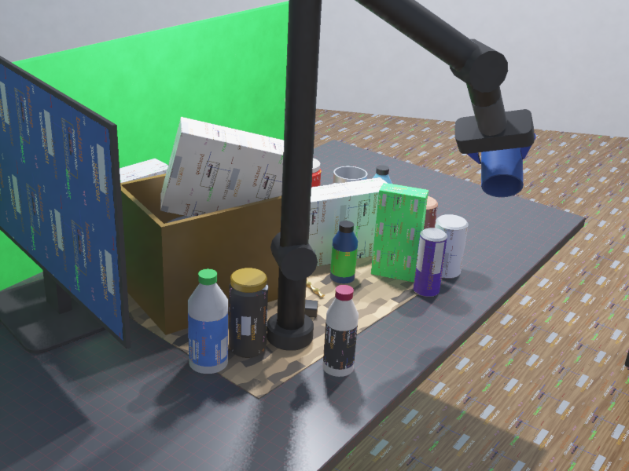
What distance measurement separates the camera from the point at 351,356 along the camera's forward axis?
138.3cm

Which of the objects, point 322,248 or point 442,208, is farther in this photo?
point 442,208

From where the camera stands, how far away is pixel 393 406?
135.6 centimetres

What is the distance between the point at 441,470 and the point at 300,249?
3.231 ft

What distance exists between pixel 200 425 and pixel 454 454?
1.06 metres

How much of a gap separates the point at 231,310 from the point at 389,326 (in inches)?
12.77

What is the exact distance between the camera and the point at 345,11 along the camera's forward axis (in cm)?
426.9

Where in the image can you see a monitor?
(60,215)

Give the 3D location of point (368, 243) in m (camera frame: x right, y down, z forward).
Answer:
(0.116, 0.018, 1.752)

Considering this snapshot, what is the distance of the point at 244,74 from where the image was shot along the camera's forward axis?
2.22 m

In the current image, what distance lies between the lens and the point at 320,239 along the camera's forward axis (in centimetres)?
169.2

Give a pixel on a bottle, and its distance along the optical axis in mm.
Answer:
(343,253), 1631 mm

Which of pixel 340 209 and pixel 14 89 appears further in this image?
pixel 340 209

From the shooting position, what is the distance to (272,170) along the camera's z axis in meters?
1.48

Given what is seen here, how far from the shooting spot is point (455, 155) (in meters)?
4.02

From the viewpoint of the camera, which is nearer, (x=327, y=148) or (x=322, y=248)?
(x=322, y=248)

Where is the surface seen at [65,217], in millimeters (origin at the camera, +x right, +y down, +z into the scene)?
(-403, -29, 1318)

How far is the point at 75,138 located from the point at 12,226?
41.4cm

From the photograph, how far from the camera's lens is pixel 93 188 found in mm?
1204
